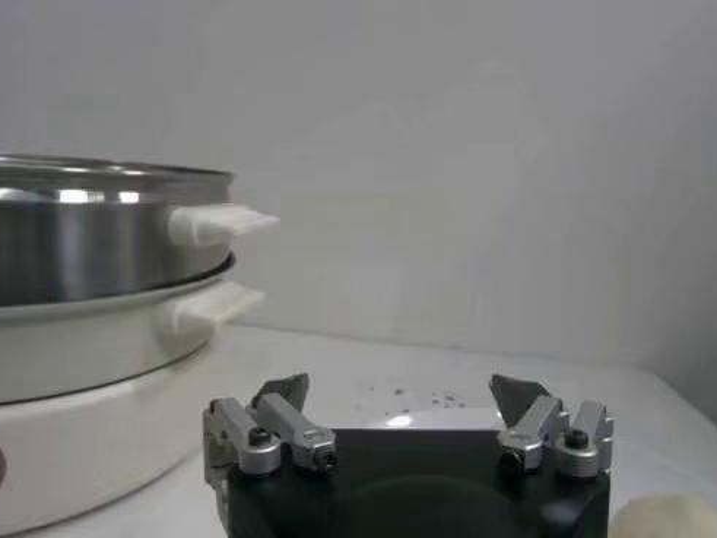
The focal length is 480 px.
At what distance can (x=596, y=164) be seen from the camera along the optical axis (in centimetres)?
57.3

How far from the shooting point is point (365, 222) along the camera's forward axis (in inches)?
25.03

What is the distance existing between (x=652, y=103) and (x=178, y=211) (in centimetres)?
54.4

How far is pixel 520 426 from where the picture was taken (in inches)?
6.40

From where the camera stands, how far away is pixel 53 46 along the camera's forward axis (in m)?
0.666

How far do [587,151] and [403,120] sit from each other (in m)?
0.229

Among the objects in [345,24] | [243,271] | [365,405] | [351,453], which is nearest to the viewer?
[351,453]

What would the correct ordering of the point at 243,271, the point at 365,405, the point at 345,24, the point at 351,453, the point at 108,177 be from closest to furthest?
the point at 351,453 → the point at 108,177 → the point at 365,405 → the point at 345,24 → the point at 243,271

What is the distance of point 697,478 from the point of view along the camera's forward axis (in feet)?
1.359

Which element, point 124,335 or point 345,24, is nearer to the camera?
point 124,335

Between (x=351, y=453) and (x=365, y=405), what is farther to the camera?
(x=365, y=405)

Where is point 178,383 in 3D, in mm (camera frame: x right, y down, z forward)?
(-126, 81, 342)

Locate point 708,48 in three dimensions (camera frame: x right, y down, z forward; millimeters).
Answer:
(402, -252, 527)

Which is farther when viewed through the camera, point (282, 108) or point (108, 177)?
point (282, 108)

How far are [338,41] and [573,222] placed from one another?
0.373 meters

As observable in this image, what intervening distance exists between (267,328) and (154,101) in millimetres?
345

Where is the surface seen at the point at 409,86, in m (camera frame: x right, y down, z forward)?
(0.064, -0.227, 0.595)

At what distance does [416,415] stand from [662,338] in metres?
0.365

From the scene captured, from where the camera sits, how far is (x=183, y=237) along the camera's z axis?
309 mm

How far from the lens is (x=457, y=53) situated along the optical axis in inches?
22.71

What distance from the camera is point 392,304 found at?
65.1 cm

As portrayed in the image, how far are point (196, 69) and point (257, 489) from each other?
62.4cm

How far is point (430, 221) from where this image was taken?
62.1 centimetres
